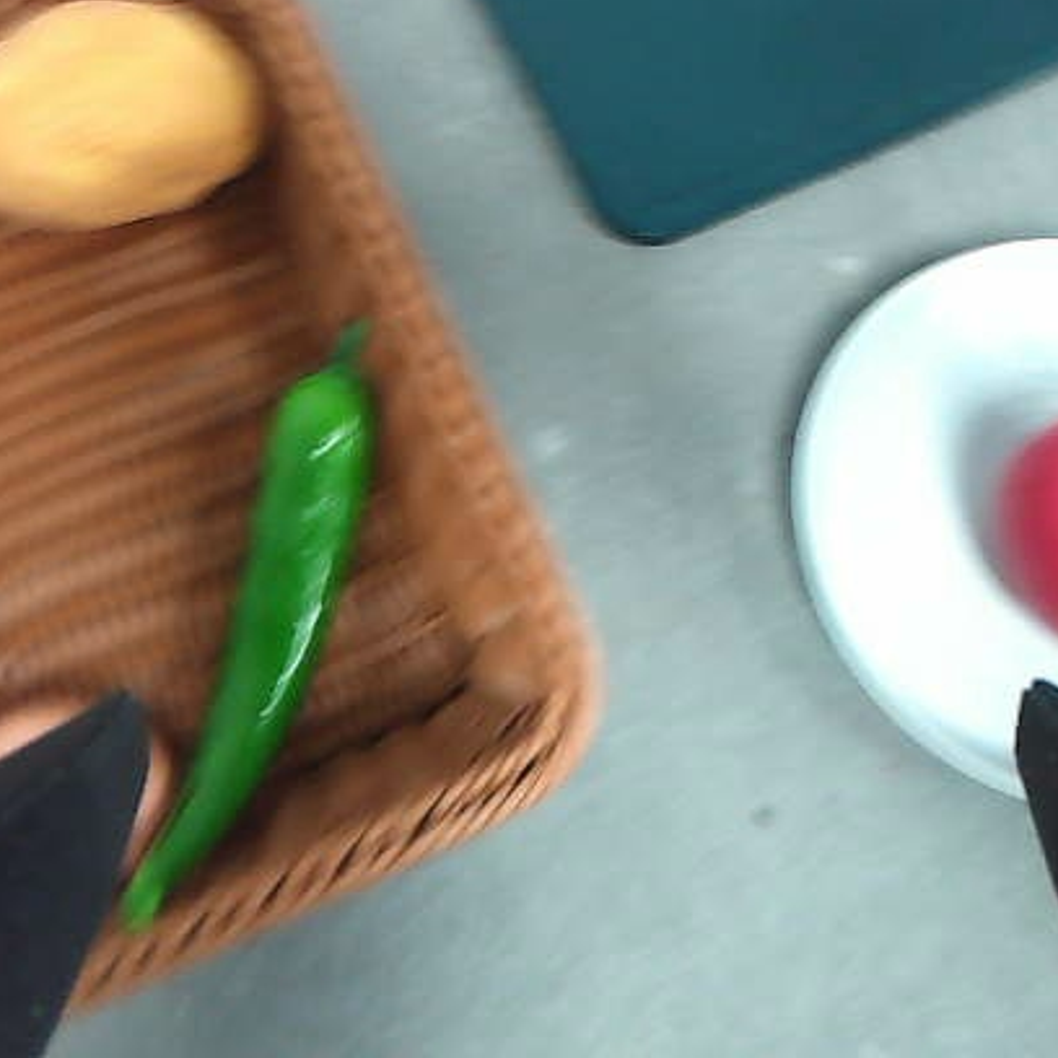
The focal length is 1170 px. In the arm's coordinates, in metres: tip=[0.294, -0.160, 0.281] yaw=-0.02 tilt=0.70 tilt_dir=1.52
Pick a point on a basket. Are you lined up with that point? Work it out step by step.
Basket: at (6, 423)
Spot straight below the gripper: (579, 812)
Gap right in the picture ≈ -0.184 m
Gap up in the picture ≈ 0.122 m
Picture right, in the arm's axes = (cos(yaw), sin(yaw)) = (cos(-0.02), sin(-0.02)) = (1.000, -0.020)
Picture up, in the arm's axes = (-sin(yaw), cos(yaw)) = (0.020, 1.000)
Move = gap right × picture right + gap up × picture up = -0.184 × (1.000, -0.020) + 0.122 × (0.020, 1.000) = (-0.182, 0.126) m
Goal = tip + move = (0.294, -0.160) + (-0.182, 0.126) = (0.112, -0.034) m
Distance to move = √((-0.182)² + 0.126²) = 0.221 m
Lined up (within 0.02 m)? 0.221 ≥ 0.02, so no
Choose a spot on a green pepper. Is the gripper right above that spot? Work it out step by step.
Green pepper: at (317, 462)
Spot straight below the gripper: (579, 812)
Gap right in the picture ≈ -0.077 m
Gap up in the picture ≈ 0.097 m
Picture right, in the arm's axes = (cos(yaw), sin(yaw)) = (cos(-0.02), sin(-0.02)) = (1.000, -0.020)
Picture up, in the arm's axes = (-sin(yaw), cos(yaw)) = (0.020, 1.000)
Move = gap right × picture right + gap up × picture up = -0.077 × (1.000, -0.020) + 0.097 × (0.020, 1.000) = (-0.075, 0.099) m
Goal = tip + move = (0.294, -0.160) + (-0.075, 0.099) = (0.219, -0.061) m
Distance to move = √((-0.075)² + 0.099²) = 0.124 m
Lined up (within 0.02 m)? 0.124 ≥ 0.02, so no
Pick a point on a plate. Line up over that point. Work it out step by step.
Plate: at (1015, 333)
Spot straight below the gripper: (579, 812)
Gap right in the picture ≈ 0.152 m
Gap up in the picture ≈ 0.157 m
Picture right, in the arm's axes = (cos(yaw), sin(yaw)) = (cos(-0.02), sin(-0.02)) = (1.000, -0.020)
Picture up, in the arm's axes = (-sin(yaw), cos(yaw)) = (0.020, 1.000)
Move = gap right × picture right + gap up × picture up = 0.152 × (1.000, -0.020) + 0.157 × (0.020, 1.000) = (0.155, 0.154) m
Goal = tip + move = (0.294, -0.160) + (0.155, 0.154) = (0.449, -0.006) m
Distance to move = √(0.155² + 0.154²) = 0.218 m
Lined up already (within 0.02 m)? 0.218 ≥ 0.02, so no
